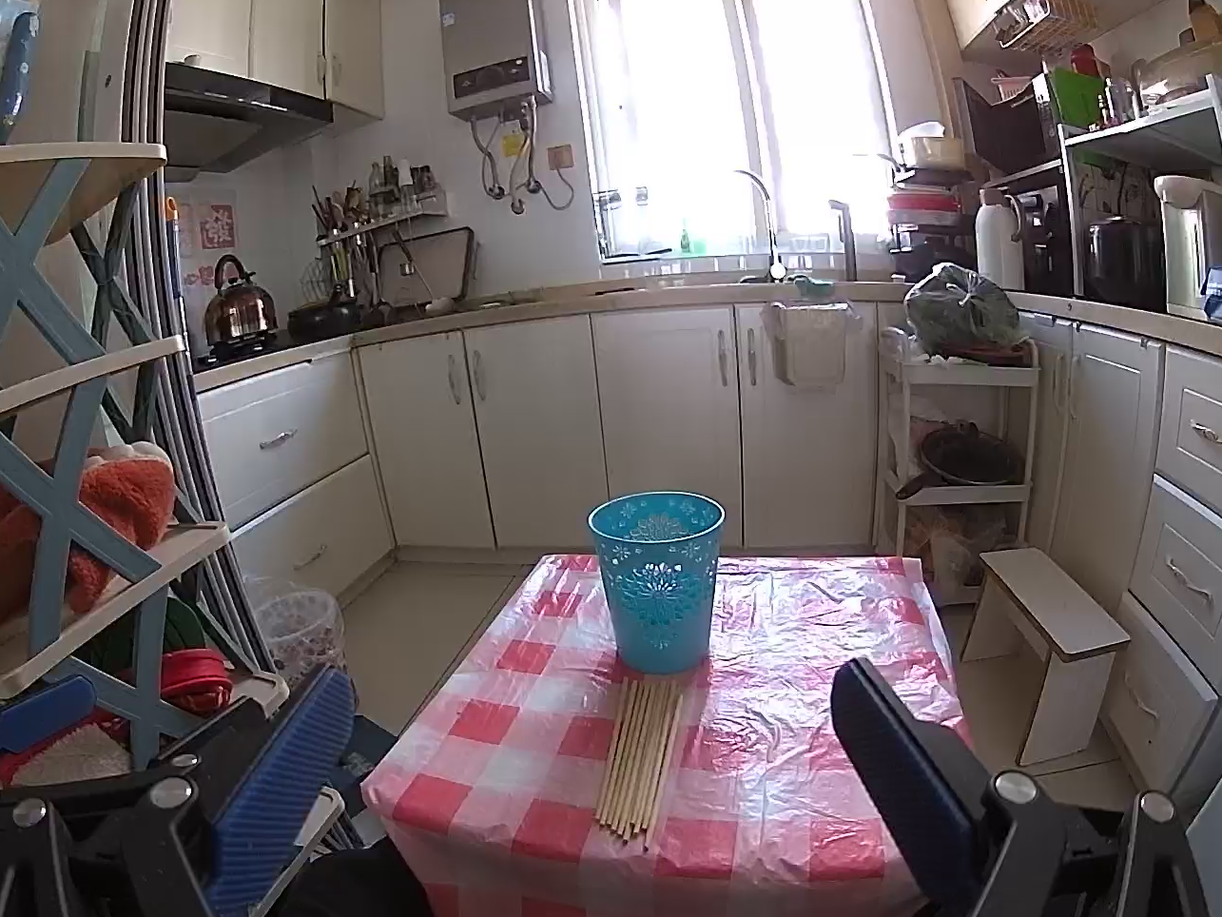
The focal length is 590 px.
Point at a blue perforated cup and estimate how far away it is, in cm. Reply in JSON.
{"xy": [673, 587], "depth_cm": 52.9}
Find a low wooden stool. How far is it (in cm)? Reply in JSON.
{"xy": [1032, 599], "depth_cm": 81.8}
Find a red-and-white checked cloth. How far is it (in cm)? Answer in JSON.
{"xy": [773, 874], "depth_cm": 32.7}
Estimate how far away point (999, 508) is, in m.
1.181
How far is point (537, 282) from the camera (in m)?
1.950
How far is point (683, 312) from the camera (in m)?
1.383
